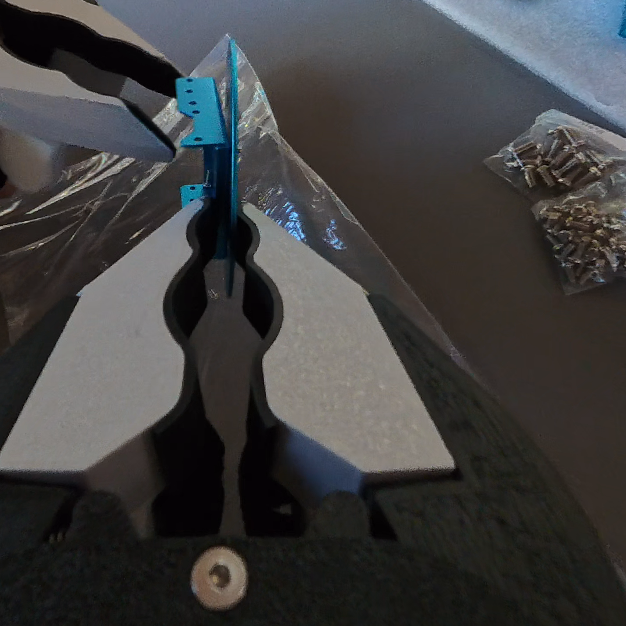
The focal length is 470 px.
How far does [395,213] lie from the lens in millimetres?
213

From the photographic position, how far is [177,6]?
29.4 centimetres

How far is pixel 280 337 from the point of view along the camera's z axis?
87 mm

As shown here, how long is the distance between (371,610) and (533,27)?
26.7 cm

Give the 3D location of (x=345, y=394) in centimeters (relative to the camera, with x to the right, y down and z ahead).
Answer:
(0.4, 1.2, 7.9)

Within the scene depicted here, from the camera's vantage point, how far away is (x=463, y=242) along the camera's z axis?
0.670ft

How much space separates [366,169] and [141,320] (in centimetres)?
16.5

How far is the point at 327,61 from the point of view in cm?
25.2

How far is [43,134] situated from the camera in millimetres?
148

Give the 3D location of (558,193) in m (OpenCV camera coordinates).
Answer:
(0.096, -0.050, 0.205)

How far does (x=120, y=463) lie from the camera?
0.212 feet

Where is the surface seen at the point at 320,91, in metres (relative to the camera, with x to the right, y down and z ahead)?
(0.002, -0.122, 0.245)

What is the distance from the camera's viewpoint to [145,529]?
17.7cm

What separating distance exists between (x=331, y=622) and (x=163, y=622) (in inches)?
0.66

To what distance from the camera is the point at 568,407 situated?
17.8cm
